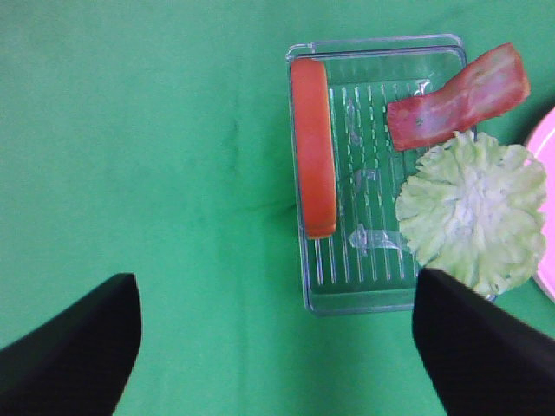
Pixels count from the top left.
* **the reddish bacon strip @ (459, 97) horizontal side vs hand:** right
* **the pale green lettuce leaf @ (473, 209) horizontal offset from tool tip (inches):** right by 5.7
* **TCP to the pale green lettuce leaf @ (473, 209) along tool axis (inches):** 7.2
* **the reddish bacon strip @ (459, 97) camera depth (inches):** 12.6
* **Tool tip up/down in camera frame to the reddish bacon strip @ (459, 97):** up
